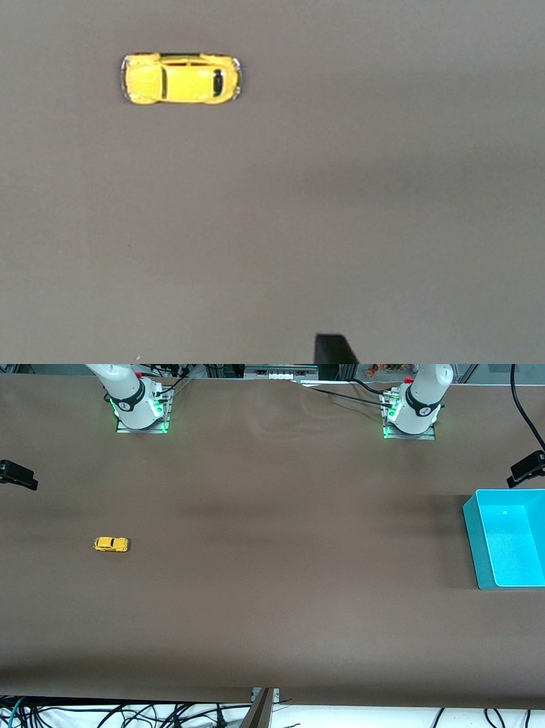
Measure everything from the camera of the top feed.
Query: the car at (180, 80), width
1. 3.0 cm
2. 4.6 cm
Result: 2
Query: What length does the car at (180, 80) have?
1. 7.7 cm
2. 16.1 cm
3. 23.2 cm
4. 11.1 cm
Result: 4
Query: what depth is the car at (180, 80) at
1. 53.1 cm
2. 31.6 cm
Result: 1
